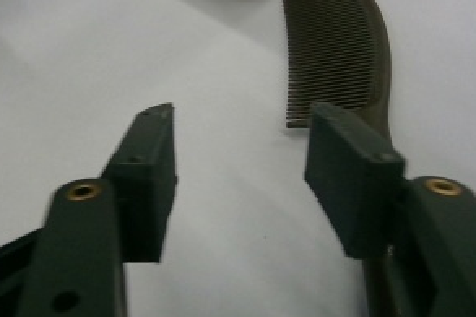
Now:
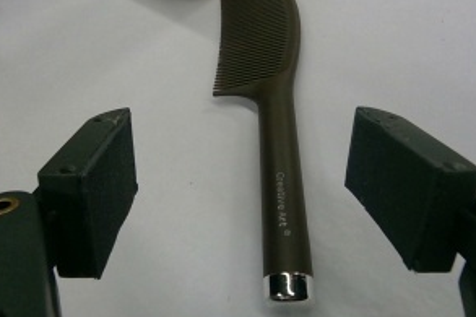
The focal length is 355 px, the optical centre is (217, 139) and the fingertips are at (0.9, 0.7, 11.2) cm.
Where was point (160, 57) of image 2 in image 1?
[214, 71]
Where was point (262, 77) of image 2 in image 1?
[349, 107]
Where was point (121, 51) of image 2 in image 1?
[166, 60]
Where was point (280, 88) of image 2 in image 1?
[374, 124]
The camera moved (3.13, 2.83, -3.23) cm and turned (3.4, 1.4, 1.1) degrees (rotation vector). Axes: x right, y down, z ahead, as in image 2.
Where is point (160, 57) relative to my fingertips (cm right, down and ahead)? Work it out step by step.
Match in image 1: (214, 71)
Lens distortion: small
Without the rotation = (214, 71) rotated by (-3.4, -1.4, -1.1) degrees = (204, 93)
Parallax in x = 204 - 160 = 44 px
Pixels from centre = 204 - 217 = -13 px
Depth = (focal length * move right - pixels from centre * move ahead) / parallax = (355 * 3.13 - (-13) * (-3.23)) / 44 = (1111.15 - 41.99) / 44 = 1069.16 / 44 = 24.3 cm
Right of the camera = (x - centre x) * depth / focal length = (160 - 217) * 24.3 / 355 = -3.9 cm
Down from the camera = (y - centre y) * depth / focal length = (57 - 139) * 24.3 / 355 = -5.6 cm
From the fingertips = (right, down, depth) - fingertips = (-3.9, -5.6, 24.3) - (0.9, 0.7, 11.2) = (-4.8, -6.3, 13.1) cm
If I closed now, would that point be between the fingertips? no
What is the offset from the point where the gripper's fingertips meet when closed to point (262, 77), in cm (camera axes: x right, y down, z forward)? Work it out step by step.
Match in image 1: (349, 107)
Lens distortion: small
Without the rotation = (349, 107) rotated by (-3.4, -1.4, -1.1) degrees = (338, 126)
Parallax in x = 338 - 262 = 76 px
Pixels from centre = 338 - 217 = 121 px
Depth = (focal length * move right - pixels from centre * move ahead) / parallax = (355 * 3.13 - 121 * (-3.23)) / 76 = (1111.15 - (-390.83)) / 76 = 1501.98 / 76 = 19.8 cm
Right of the camera = (x - centre x) * depth / focal length = (262 - 217) * 19.8 / 355 = 2.5 cm
Down from the camera = (y - centre y) * depth / focal length = (77 - 139) * 19.8 / 355 = -3.5 cm
From the fingertips = (right, down, depth) - fingertips = (2.5, -3.5, 19.8) - (0.9, 0.7, 11.2) = (1.6, -4.2, 8.6) cm
If I closed now, would that point be between the fingertips? no
